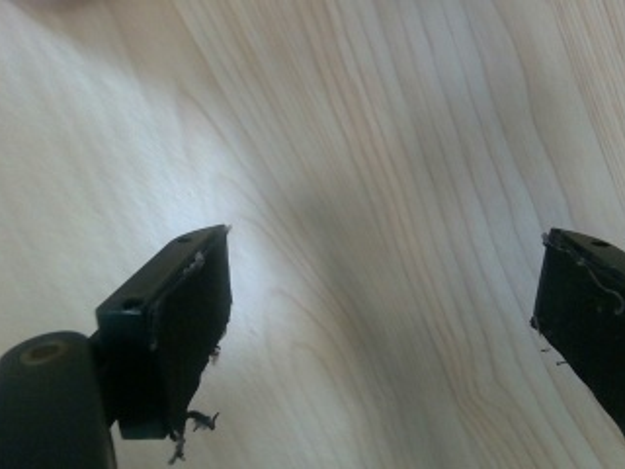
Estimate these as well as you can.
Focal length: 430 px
Pixel x=403, y=288 lies at roughly 15 centimeters from the camera.
Pixel x=334, y=239 appears at a camera distance of 15 centimeters.
Relative to the camera, pixel x=88, y=112 sits at a depth of 15 centimeters.
From the look of it, pixel x=499, y=61 is 15 centimeters from the camera.
The camera is separated from pixel x=598, y=124 by 15 centimeters.
From the viewpoint of this photo, pixel x=360, y=149 is 15 centimeters away.
From the look of it, pixel x=83, y=290 is 16 centimeters from the camera.
